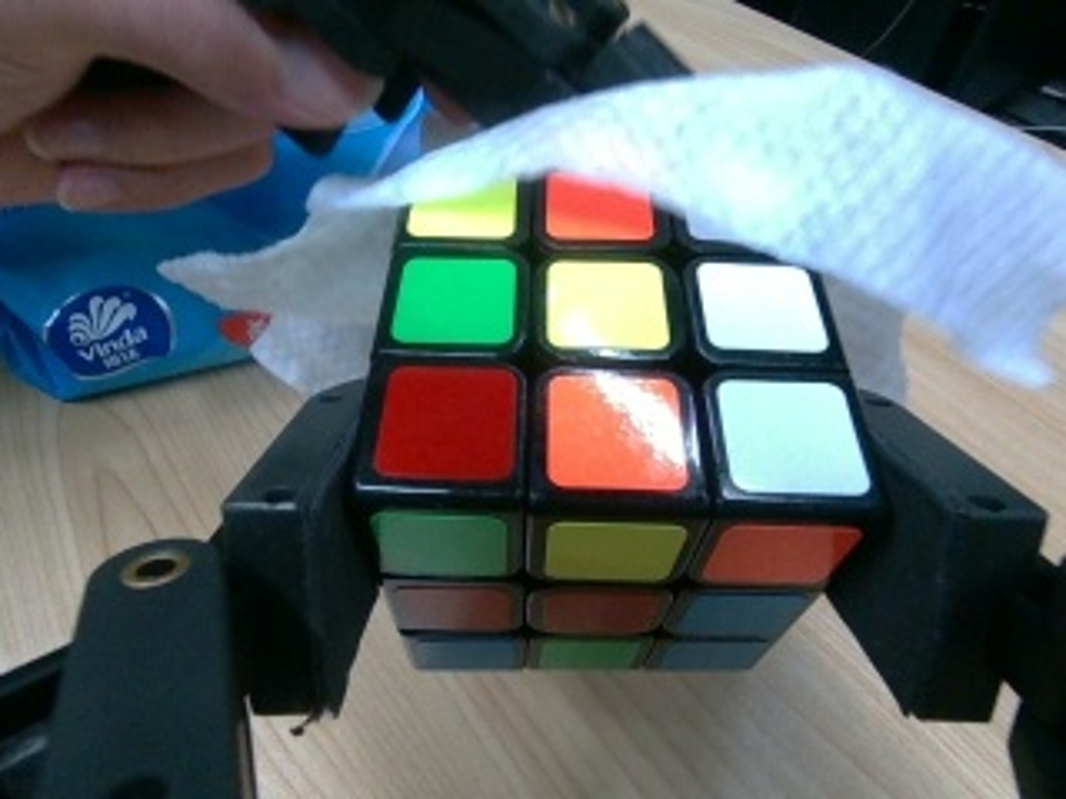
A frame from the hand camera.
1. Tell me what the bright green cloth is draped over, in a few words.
The cloth is white, over a puzzle cube.
2. From where this photo was taken, how far away is the puzzle cube @ (611,414)?
Approximately 0.070 m
3. Jaw opening for the puzzle cube @ (611,414)?
Approximately 0.048 m
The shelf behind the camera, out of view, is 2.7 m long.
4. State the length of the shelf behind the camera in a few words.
2.7 m long
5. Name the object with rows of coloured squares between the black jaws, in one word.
Cube
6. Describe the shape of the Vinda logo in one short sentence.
The logo is roughly oval.
